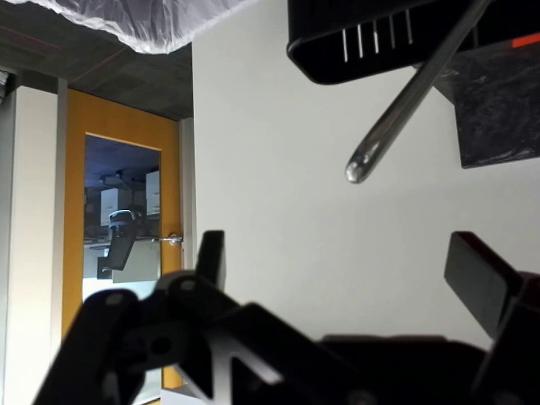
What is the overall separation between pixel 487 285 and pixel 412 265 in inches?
22.73

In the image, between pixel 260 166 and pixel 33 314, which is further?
pixel 33 314

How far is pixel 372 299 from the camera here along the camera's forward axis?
2.368 feet

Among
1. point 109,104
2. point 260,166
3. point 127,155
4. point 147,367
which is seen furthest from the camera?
point 127,155

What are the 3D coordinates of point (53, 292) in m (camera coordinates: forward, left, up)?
(2.219, 1.177, -0.491)

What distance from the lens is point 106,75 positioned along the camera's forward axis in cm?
246.0

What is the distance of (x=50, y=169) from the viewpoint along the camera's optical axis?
7.602 feet

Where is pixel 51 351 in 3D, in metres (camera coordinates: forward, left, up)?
(2.163, 1.159, -0.789)

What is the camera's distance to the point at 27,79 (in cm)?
229.4

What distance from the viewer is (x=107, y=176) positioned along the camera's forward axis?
401.2 centimetres

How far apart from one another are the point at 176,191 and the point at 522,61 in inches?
111.36

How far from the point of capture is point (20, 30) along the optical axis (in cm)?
194.0

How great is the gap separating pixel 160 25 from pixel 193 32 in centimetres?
6.3

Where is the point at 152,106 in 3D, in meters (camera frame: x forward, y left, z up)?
(2.993, 0.856, 0.700)

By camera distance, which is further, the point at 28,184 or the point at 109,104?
the point at 109,104

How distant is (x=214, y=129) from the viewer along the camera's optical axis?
1.001 meters

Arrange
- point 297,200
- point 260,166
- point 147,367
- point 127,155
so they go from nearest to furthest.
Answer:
point 147,367 < point 297,200 < point 260,166 < point 127,155

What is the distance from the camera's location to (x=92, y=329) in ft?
0.310

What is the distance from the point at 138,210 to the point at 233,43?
331.6cm

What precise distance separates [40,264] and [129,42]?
1.878 metres

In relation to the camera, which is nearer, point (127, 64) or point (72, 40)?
point (72, 40)

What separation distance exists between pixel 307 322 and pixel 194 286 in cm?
72.3

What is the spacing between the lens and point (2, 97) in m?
2.291
